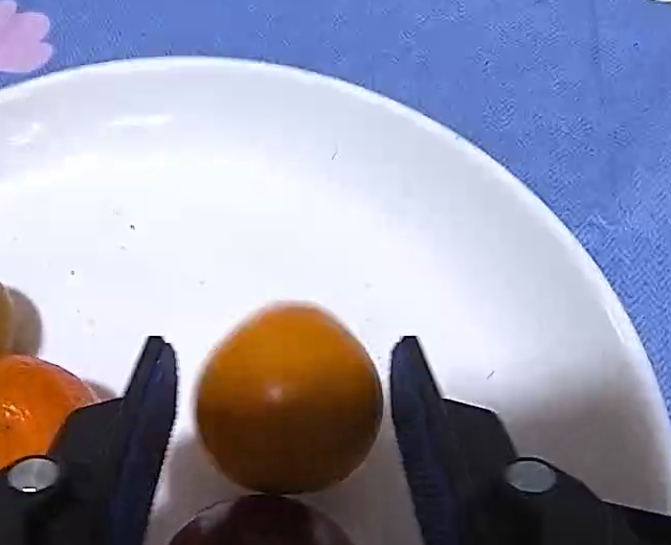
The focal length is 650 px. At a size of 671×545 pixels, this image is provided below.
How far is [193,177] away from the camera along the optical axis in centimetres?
18.5

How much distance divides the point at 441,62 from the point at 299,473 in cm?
16.2

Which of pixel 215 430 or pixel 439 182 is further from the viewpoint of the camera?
pixel 439 182

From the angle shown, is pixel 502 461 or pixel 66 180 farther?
pixel 66 180

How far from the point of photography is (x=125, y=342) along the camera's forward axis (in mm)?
167

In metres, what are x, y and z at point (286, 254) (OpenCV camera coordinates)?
(-0.013, -0.005, 0.176)

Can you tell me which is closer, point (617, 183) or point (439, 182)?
point (439, 182)

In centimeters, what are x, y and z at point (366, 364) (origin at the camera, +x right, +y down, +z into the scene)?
(0.6, 1.8, 12.5)

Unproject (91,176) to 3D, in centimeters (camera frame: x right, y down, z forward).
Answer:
(-7.5, -2.9, 18.6)

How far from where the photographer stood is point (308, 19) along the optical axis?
0.784 feet

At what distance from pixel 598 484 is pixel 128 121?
16.1 centimetres

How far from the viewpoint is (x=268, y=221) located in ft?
0.589

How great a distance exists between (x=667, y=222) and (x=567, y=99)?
0.058 meters

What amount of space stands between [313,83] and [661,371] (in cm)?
12.7

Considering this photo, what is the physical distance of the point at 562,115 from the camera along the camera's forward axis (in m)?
0.209

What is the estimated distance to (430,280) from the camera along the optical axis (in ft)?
0.533

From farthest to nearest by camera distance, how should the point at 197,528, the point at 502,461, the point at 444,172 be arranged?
the point at 444,172 > the point at 197,528 > the point at 502,461

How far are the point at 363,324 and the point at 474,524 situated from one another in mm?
93

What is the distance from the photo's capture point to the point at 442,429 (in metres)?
0.091

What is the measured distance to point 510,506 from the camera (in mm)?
77

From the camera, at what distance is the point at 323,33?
0.234 m

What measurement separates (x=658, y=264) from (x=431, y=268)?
0.248 feet

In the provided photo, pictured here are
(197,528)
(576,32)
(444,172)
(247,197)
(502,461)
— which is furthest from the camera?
(576,32)
